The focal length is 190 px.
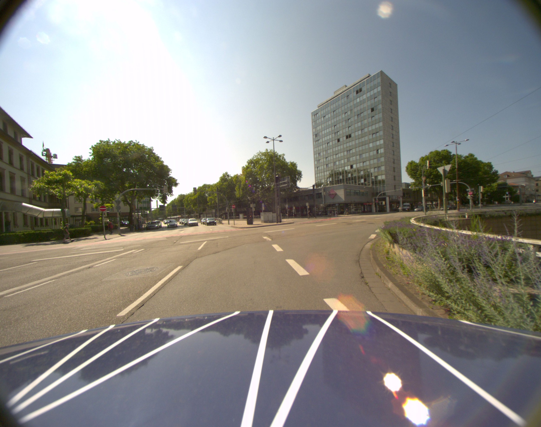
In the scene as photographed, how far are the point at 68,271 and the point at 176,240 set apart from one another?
25.4 ft

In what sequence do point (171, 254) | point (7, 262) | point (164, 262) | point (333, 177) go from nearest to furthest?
1. point (164, 262)
2. point (171, 254)
3. point (7, 262)
4. point (333, 177)

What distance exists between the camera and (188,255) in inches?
324

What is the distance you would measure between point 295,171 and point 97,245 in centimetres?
5035

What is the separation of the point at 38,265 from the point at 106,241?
10335 mm

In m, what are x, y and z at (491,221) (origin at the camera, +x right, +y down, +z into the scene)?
(14.15, 0.40, 12.21)

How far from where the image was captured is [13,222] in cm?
2362

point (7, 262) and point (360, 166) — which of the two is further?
point (360, 166)

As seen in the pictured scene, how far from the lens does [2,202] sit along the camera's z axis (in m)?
22.2

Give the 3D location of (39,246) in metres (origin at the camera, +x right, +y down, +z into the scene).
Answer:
(-20.57, 2.70, 16.87)

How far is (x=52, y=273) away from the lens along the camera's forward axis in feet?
21.8

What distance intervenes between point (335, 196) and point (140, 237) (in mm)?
48369

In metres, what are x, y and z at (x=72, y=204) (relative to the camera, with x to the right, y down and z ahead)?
(-60.26, -3.45, 57.51)

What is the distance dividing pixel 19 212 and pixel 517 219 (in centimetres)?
4702

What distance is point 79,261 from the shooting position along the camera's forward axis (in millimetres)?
8541

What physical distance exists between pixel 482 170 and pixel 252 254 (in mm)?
103072

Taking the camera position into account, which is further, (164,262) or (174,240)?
(174,240)

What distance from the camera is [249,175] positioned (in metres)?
59.8

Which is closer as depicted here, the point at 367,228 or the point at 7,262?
the point at 7,262

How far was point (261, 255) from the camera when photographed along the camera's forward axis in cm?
772

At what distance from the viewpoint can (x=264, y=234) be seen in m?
14.3

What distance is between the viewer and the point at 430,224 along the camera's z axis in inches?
368

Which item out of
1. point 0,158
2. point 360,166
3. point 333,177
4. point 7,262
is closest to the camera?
point 7,262
